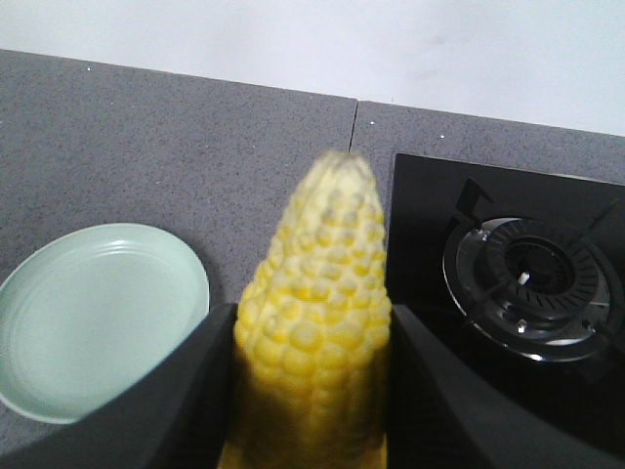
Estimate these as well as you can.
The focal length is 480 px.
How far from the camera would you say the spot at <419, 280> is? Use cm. 50.6 centimeters
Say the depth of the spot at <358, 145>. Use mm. 644 millimeters
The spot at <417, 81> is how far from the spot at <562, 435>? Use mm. 650 millimeters
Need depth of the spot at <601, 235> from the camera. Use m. 0.555 meters
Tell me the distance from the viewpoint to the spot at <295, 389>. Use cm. 9.5 centimeters
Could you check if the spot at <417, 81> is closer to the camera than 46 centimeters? no
